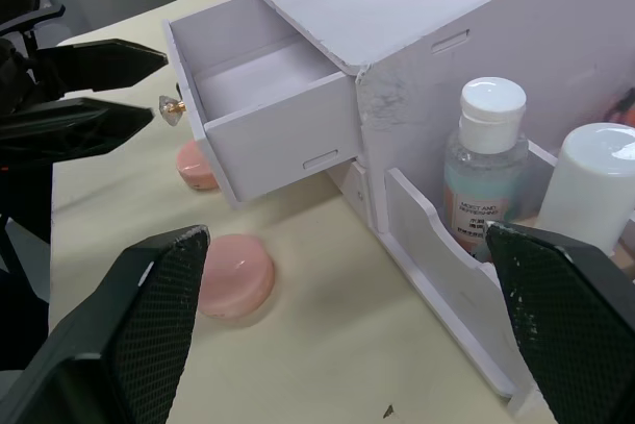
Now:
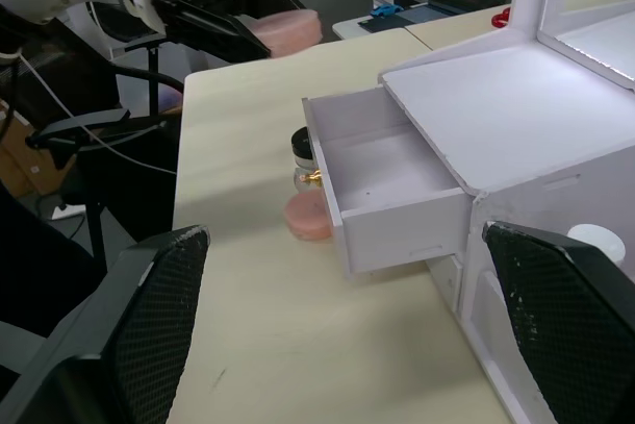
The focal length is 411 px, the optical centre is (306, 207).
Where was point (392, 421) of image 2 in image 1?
[321, 358]
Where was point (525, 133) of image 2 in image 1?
[405, 1]
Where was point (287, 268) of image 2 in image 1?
[188, 223]
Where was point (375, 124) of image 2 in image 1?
[253, 40]
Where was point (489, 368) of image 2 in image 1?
[415, 276]
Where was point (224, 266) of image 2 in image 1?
[116, 237]
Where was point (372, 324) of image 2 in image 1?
[287, 261]
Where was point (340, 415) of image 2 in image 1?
[263, 366]
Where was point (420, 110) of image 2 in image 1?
[290, 4]
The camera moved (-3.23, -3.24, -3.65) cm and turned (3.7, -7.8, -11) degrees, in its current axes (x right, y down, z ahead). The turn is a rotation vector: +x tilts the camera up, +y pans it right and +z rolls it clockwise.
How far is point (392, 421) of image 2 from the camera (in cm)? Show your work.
Match in image 1: (321, 358)
Lens distortion: small
Without the rotation = (321, 358) rotated by (-3.7, 7.8, 11) degrees = (345, 396)
Shift in x = 345 − 392 = -47 px
Pixels from centre = 345 − 306 = 39 px
Depth = (focal length × move right − pixels from centre × move ahead) ÷ shift = (411 × (-3.23) − 39 × (-3.65)) ÷ (-47) = (-1327.53 − (-142.35)) ÷ (-47) = -1185.18 ÷ (-47) = 25.2 cm
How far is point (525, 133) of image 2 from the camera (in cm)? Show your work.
Match in image 1: (405, 1)
Lens distortion: small
Without the rotation = (405, 1) rotated by (-3.7, 7.8, 11) degrees = (499, 52)
Shift in y = 52 − 133 = -81 px
Pixels from centre = 52 − 207 = -155 px
Depth = (focal length × move down − pixels from centre × move ahead) ÷ shift = (411 × (-3.24) − (-155) × (-3.65)) ÷ (-81) = (-1331.64 − 565.75) ÷ (-81) = -1897.39 ÷ (-81) = 23.4 cm
